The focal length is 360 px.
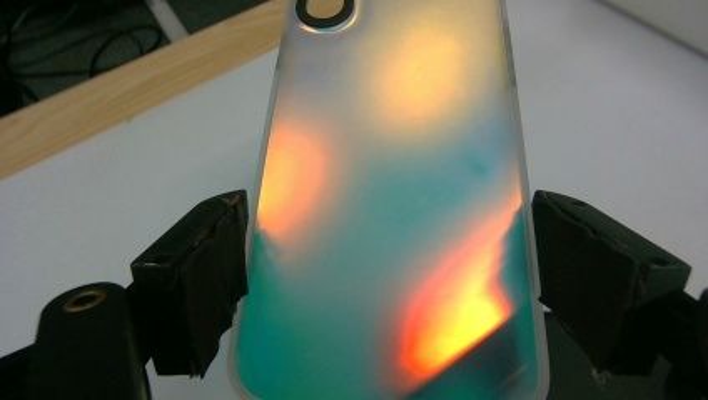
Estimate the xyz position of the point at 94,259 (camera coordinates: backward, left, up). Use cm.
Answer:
(-21.7, 15.7, -3.5)

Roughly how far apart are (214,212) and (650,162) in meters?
0.270

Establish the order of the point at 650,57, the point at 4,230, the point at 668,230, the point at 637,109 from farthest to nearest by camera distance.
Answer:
the point at 650,57 > the point at 637,109 > the point at 4,230 > the point at 668,230

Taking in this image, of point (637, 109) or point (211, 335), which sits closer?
point (211, 335)

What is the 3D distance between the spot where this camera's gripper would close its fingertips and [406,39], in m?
0.069

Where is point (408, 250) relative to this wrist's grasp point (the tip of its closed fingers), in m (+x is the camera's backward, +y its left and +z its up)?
(0.018, -0.005, -0.006)

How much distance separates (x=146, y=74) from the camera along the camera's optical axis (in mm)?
326

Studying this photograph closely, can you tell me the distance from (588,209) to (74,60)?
5.566ft

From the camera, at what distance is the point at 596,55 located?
0.283m

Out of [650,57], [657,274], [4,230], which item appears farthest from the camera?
[650,57]

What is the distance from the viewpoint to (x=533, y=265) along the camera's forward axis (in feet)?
0.300

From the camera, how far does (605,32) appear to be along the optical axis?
0.970ft

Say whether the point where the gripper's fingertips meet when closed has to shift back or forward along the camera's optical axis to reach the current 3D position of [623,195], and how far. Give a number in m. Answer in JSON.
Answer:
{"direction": "forward", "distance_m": 0.108}

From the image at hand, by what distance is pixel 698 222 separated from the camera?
0.690ft

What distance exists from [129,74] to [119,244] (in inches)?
7.41

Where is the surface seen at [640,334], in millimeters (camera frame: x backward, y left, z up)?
(-66, -52, -25)

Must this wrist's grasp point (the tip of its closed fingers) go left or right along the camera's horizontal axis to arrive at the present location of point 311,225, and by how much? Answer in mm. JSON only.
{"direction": "left", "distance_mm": 21}

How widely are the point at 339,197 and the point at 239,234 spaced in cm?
2.9

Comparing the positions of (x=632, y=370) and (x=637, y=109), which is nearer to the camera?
(x=632, y=370)

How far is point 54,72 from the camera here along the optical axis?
4.172ft

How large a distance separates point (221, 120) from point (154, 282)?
0.226m

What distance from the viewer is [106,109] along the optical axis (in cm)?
30.5

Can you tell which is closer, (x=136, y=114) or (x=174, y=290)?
(x=174, y=290)

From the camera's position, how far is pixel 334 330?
3.60 inches

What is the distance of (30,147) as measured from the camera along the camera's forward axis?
28.7 centimetres

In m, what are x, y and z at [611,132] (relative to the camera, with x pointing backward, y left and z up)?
(-0.246, -0.176, 0.047)

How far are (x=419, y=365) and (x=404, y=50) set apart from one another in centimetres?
10.2
